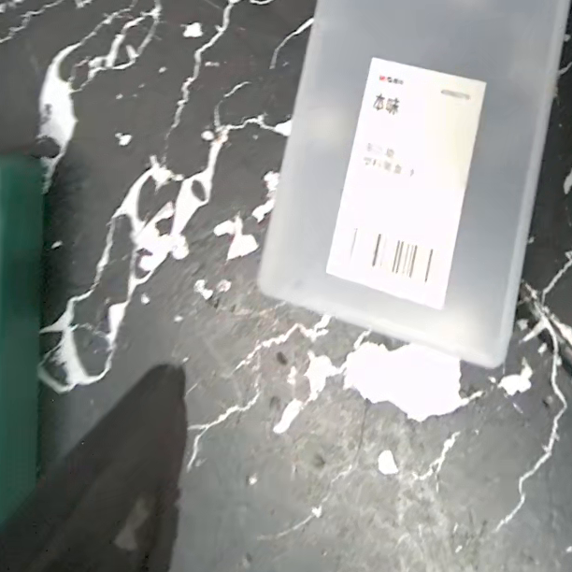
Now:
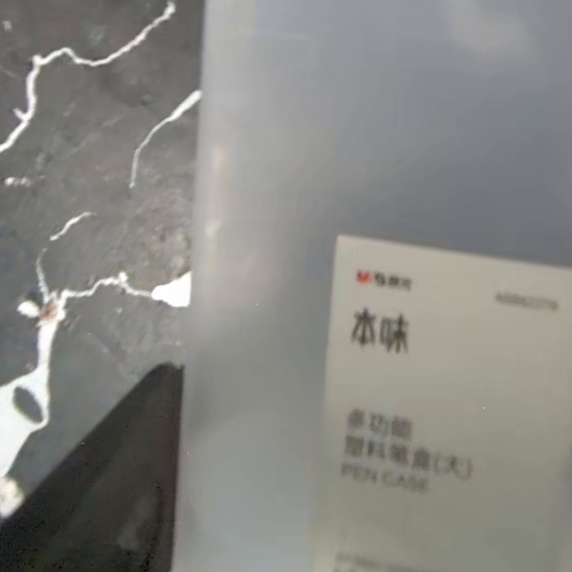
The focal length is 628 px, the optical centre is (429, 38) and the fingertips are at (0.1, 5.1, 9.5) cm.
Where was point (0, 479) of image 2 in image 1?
[177, 234]
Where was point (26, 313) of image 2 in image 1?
[206, 137]
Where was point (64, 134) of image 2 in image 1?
[240, 39]
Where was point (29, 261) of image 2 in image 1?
[212, 107]
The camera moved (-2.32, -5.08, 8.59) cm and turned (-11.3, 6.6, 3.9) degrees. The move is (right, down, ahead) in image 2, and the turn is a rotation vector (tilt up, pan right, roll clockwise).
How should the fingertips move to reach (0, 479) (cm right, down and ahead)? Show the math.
Same point in image 1: (177, 234)
Lens distortion: small
Without the rotation = (177, 234) rotated by (11.3, -6.6, -3.9) degrees = (112, 130)
Parallax in y = 130 − 479 = -349 px
Pixels from centre = 130 − 38 = 92 px
Depth = (focal length × move down − pixels from centre × move ahead) / parallax = (628 × (-5.08) − 92 × 8.59) / (-349) = (-3190.24 − 790.28) / (-349) = -3980.52 / (-349) = 11.4 cm
Right of the camera ≈ -7.8 cm
Down from the camera ≈ 7.5 cm
From the fingertips = (right, down, depth) − fingertips = (-7.8, 7.5, 11.4) − (0.1, 5.1, 9.5) = (-7.9, 2.4, 1.9) cm
Would closing now pinch that exact spot? no
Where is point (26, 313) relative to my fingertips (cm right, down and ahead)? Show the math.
Same point in image 1: (206, 137)
Lens distortion: small
Without the rotation = (206, 137) rotated by (11.3, -6.6, -3.9) degrees = (128, 32)
Parallax in y = 32 − 313 = -281 px
Pixels from centre = 32 − 38 = -6 px
Depth = (focal length × move down − pixels from centre × move ahead) / parallax = (628 × (-5.08) − (-6) × 8.59) / (-281) = (-3190.24 − (-51.54)) / (-281) = -3138.7 / (-281) = 11.2 cm
Right of the camera ≈ -7.2 cm
Down from the camera ≈ 4.6 cm
From the fingertips = (right, down, depth) − fingertips = (-7.2, 4.6, 11.2) − (0.1, 5.1, 9.5) = (-7.3, -0.5, 1.7) cm
Would closing now pinch that exact spot? no
